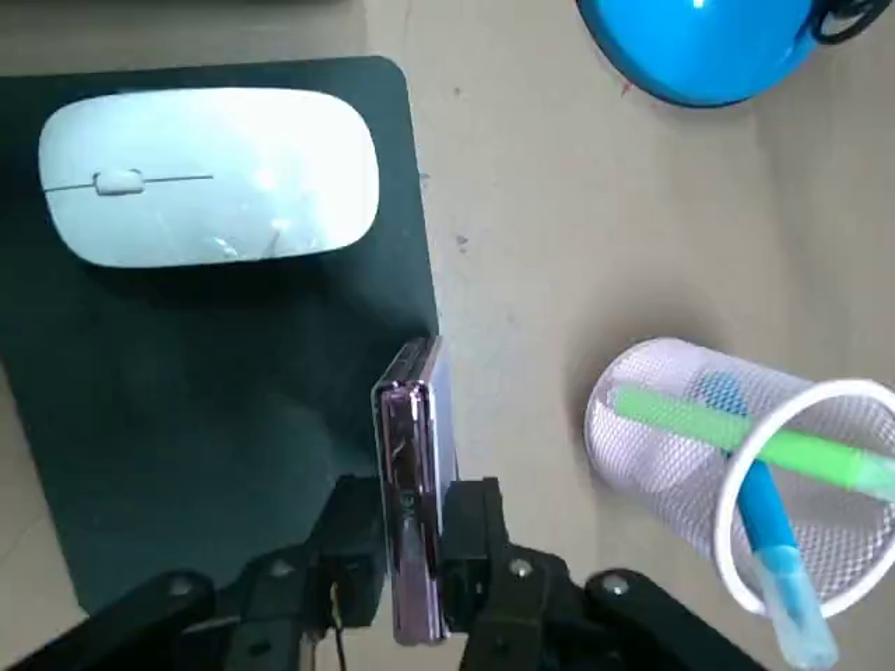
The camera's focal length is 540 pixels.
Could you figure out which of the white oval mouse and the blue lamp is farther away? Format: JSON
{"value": "blue lamp"}
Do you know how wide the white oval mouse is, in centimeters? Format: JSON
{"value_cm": 5.6}
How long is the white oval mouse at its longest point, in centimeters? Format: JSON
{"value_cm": 11.0}
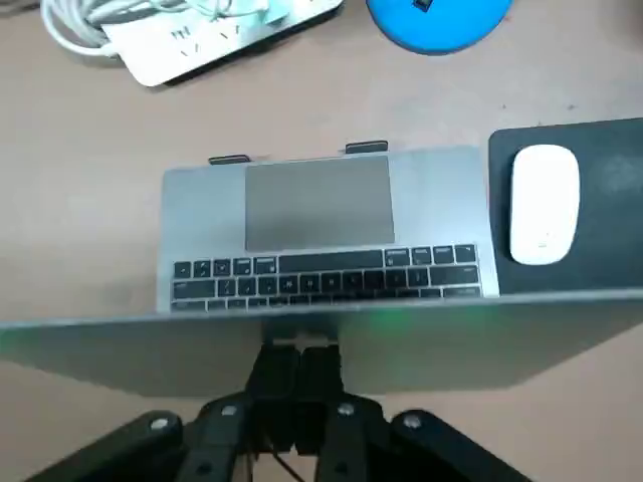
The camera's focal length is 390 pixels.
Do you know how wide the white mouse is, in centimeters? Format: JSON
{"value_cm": 5.9}
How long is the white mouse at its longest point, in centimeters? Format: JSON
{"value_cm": 11.1}
